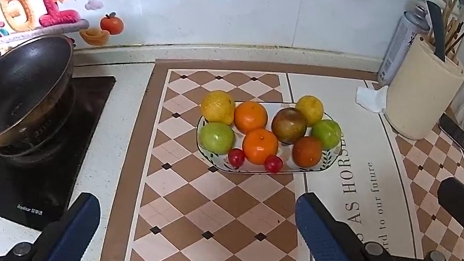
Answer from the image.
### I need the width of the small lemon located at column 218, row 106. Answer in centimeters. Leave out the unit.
6.0

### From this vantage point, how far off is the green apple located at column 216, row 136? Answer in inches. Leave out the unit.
17.0

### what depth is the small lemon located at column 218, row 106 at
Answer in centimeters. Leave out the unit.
44.6

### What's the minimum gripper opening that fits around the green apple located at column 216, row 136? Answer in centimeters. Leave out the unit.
6.3

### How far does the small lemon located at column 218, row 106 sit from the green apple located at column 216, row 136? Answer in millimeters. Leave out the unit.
54

